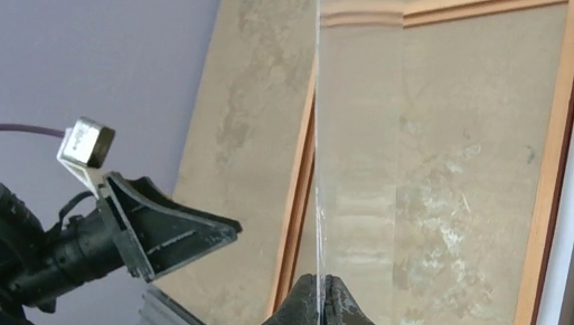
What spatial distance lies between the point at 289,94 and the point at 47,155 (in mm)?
389

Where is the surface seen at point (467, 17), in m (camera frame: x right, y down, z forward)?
(0.189, -0.152, 0.506)

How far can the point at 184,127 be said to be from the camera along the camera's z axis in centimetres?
91.5

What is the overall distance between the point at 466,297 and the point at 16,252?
0.404 meters

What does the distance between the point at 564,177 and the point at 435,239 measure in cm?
13.6

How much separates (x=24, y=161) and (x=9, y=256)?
37.6cm

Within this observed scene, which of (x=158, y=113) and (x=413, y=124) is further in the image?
(x=158, y=113)

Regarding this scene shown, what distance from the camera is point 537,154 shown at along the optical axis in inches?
16.51

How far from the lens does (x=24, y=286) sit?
1.461 feet

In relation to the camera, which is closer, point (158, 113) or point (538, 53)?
point (538, 53)

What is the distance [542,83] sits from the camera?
0.431 metres

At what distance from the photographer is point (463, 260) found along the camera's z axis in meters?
0.450

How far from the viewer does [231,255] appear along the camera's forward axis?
0.737 m

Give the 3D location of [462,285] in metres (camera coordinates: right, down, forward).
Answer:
(0.169, 0.118, 0.446)

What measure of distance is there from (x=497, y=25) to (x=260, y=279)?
436 millimetres

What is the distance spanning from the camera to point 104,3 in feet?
2.642

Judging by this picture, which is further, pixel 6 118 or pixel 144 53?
pixel 144 53

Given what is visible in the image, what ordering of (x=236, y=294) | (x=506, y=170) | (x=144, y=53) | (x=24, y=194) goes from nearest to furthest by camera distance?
1. (x=506, y=170)
2. (x=236, y=294)
3. (x=24, y=194)
4. (x=144, y=53)

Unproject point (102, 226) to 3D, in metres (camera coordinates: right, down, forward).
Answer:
(-0.163, 0.057, 0.442)

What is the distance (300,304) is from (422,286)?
40.4cm

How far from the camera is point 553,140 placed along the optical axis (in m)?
0.408

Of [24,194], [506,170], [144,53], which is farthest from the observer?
[144,53]

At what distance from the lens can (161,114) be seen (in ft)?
2.909
